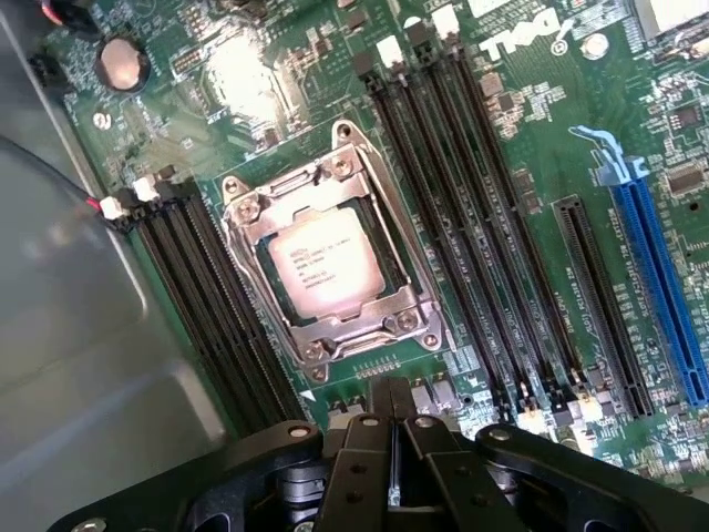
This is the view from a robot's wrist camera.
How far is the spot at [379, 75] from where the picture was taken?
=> 15.6 centimeters
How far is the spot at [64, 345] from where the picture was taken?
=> 16.9 centimeters
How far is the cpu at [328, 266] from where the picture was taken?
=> 18.6 centimeters
